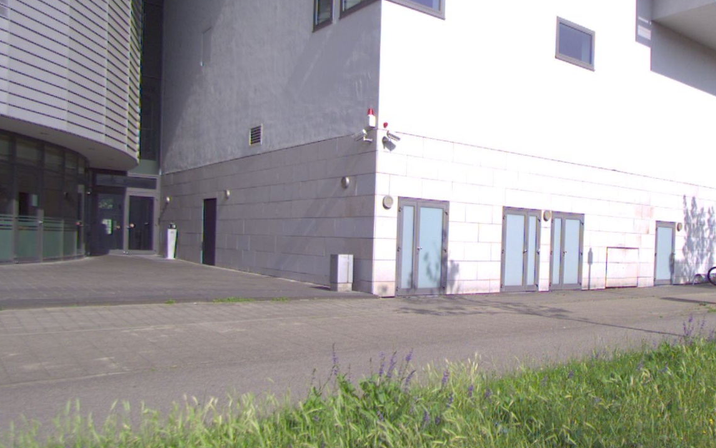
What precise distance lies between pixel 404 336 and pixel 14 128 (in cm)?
1305

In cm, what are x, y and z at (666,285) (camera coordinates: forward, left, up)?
(1889, -998, -190)

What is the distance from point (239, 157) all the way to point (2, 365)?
1422 cm

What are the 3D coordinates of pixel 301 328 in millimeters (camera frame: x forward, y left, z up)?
(8906, 782, -1426)

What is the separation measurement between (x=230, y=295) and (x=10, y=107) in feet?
24.2

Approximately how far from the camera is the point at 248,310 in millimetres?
10606

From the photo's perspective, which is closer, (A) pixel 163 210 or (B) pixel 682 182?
(B) pixel 682 182

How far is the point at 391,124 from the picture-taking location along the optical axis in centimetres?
1381

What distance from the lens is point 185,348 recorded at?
7.35m

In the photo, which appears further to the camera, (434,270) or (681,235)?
(681,235)

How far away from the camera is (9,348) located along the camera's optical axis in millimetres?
7190

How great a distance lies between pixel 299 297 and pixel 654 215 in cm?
1317

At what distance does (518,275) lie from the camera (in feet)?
52.5

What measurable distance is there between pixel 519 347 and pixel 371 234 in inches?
251

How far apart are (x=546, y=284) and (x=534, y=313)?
5727 mm

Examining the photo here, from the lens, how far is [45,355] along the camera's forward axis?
271 inches

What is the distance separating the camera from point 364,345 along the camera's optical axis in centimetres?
774

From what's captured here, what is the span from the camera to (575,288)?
16832 millimetres

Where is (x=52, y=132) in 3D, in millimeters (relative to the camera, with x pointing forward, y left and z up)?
(17269, 7725, 2242)

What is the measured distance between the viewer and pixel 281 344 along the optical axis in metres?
7.64

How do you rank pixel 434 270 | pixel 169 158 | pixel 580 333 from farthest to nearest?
pixel 169 158 > pixel 434 270 > pixel 580 333

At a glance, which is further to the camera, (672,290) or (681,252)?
(681,252)

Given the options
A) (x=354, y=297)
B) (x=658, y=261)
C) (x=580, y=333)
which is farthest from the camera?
(x=658, y=261)
